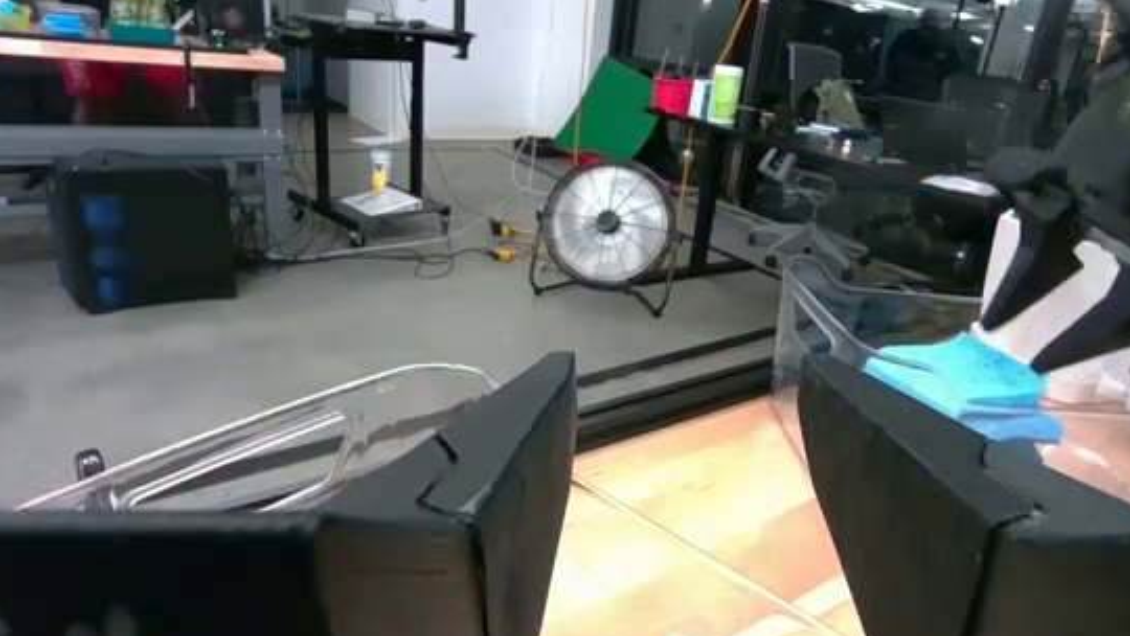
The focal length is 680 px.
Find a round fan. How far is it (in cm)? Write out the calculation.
Location: (607, 233)
Edges: (545, 225), (674, 225)
Size in pixels = 674 - 545 = 129 px
Actual size ≈ 46.8 cm
Depth = focal length * actual size / size in pixels = 680 * 46.8 / 129 = 246.7 cm
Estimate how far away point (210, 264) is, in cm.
225.0
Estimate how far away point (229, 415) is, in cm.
165.4
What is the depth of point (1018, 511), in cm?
6.1
